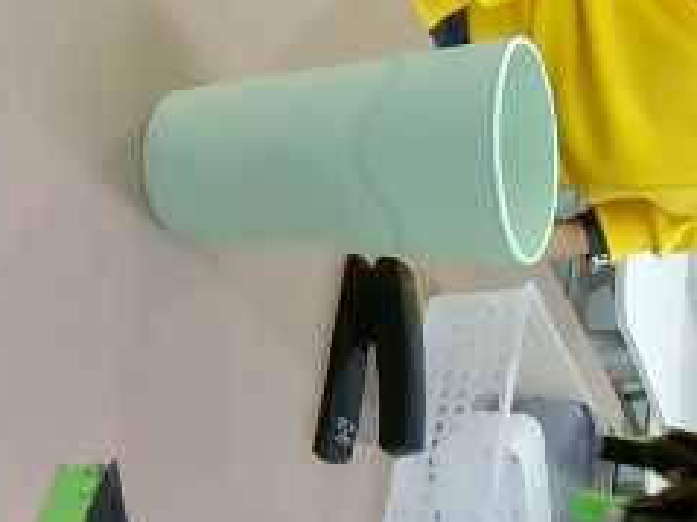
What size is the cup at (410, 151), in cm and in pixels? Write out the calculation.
Actual span ≈ 17.5 cm
Opposite edges: (144, 151), (555, 151)
Span in the image = 555 - 144 = 411 px
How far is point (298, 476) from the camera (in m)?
0.56
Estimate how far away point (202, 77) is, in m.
0.49
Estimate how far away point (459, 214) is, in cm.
37.9
